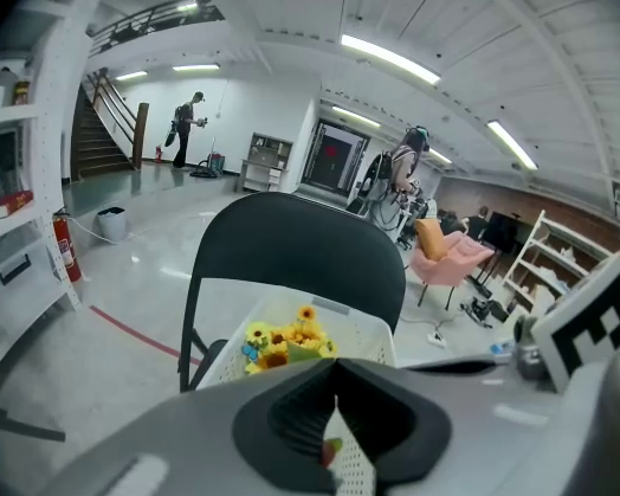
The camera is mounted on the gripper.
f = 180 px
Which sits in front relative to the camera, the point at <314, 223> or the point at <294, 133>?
That would be the point at <314, 223>.
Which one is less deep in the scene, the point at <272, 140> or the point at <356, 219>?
The point at <356, 219> is closer.
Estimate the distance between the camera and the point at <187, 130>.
The depth is 3.20 meters.
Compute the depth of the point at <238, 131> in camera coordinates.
Looks like 3.47 meters.
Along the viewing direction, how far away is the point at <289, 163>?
3.69 meters, roughly.
